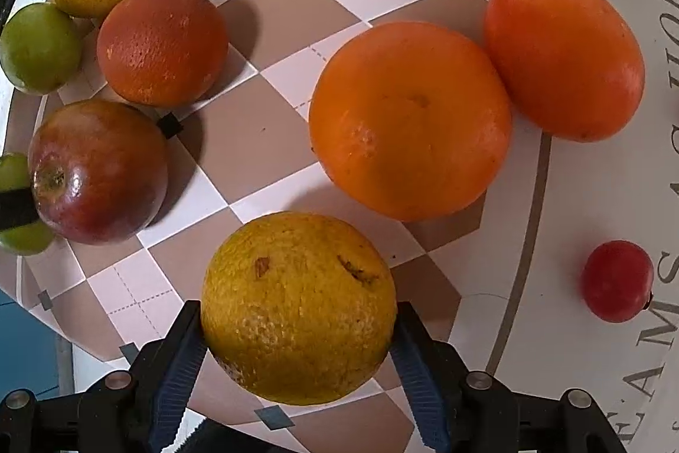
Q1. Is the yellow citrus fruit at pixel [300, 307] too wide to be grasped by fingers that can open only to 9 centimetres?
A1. No.

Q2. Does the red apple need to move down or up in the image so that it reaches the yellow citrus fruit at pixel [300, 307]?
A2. down

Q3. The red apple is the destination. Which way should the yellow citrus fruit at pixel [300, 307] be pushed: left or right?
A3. left

